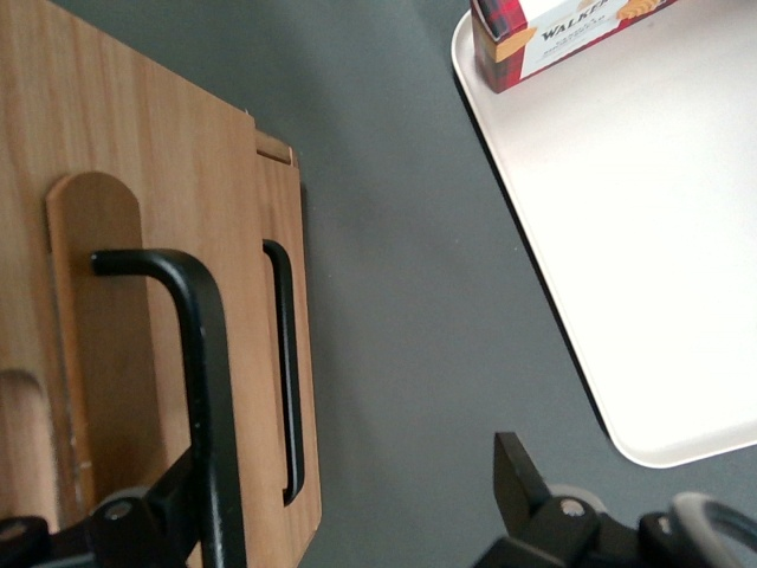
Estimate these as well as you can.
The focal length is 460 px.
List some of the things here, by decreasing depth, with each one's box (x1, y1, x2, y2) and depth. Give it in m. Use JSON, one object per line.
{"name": "white tray", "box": [452, 0, 757, 467], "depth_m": 0.338}
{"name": "red Walkers cookie box", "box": [471, 0, 675, 92], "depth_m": 0.265}
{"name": "wooden box with handles", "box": [0, 0, 321, 568], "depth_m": 0.132}

